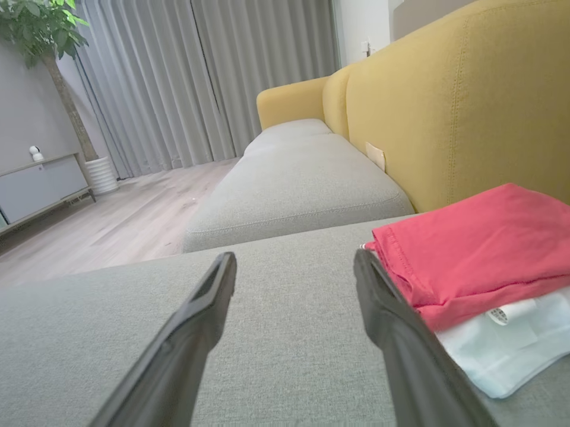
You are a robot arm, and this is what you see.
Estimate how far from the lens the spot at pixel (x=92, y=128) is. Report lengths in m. The camera is separated from the spot at pixel (x=92, y=128) by 3.69m.
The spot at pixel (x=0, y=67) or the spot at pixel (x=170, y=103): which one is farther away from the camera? As for the spot at pixel (x=0, y=67) and the spot at pixel (x=170, y=103), the farther away is the spot at pixel (x=170, y=103).
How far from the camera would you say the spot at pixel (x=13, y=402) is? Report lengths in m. The depth of the spot at pixel (x=13, y=402) is 0.24m.
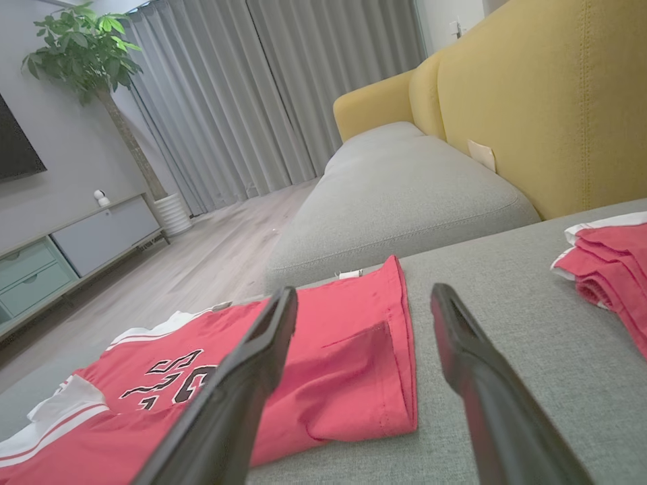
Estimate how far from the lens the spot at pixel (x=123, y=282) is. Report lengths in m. The camera is separated from the spot at pixel (x=123, y=282) by 2.48m.
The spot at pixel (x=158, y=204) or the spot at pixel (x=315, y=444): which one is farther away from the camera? As for the spot at pixel (x=158, y=204) and the spot at pixel (x=315, y=444), the farther away is the spot at pixel (x=158, y=204).
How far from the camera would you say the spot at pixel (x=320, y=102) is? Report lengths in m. The depth of the spot at pixel (x=320, y=102) is 3.62m.
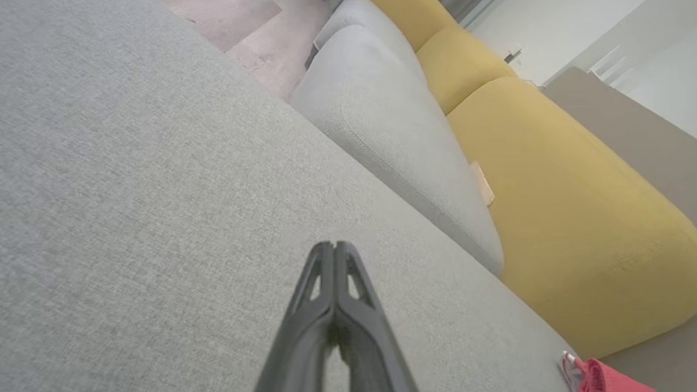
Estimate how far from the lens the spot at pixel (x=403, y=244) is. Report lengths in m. The camera is separated from the spot at pixel (x=403, y=244) by 0.38m.
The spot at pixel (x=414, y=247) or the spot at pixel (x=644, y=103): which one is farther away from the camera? As for the spot at pixel (x=414, y=247) and the spot at pixel (x=644, y=103), the farther away is the spot at pixel (x=644, y=103).
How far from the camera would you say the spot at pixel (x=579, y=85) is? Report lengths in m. The depth of the spot at pixel (x=579, y=85) is 1.66m.
